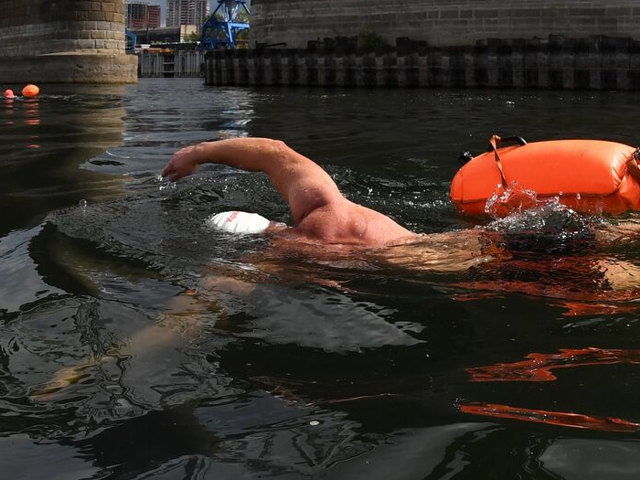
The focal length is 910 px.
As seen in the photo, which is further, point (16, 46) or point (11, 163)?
point (16, 46)

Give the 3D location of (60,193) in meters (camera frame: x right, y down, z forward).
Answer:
(-1.80, -0.32, 6.28)

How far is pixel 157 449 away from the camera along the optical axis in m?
2.14

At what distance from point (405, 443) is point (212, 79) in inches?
1166

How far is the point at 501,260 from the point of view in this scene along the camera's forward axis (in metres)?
4.04

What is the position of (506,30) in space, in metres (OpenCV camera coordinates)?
(5.01, -5.60, 25.03)

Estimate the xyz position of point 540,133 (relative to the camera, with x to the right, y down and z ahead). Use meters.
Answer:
(2.74, -1.31, 11.52)

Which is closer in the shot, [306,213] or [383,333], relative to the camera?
[383,333]

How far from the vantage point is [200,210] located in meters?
5.47

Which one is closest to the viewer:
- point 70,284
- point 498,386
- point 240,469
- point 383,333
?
point 240,469

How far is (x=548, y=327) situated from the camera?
10.2 feet

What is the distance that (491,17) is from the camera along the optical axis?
2523cm

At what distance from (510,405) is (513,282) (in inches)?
55.8

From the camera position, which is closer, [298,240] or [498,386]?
[498,386]

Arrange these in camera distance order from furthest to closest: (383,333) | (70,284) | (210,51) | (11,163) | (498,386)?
(210,51)
(11,163)
(70,284)
(383,333)
(498,386)

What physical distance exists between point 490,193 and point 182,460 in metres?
2.94

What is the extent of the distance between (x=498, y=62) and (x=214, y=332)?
21559mm

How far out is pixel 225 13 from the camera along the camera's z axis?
3058 inches

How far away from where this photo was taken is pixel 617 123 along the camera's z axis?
1275cm

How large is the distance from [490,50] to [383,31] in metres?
4.55

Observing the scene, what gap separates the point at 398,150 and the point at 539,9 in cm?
1676

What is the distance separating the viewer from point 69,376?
2652 mm

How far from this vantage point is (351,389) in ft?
8.17
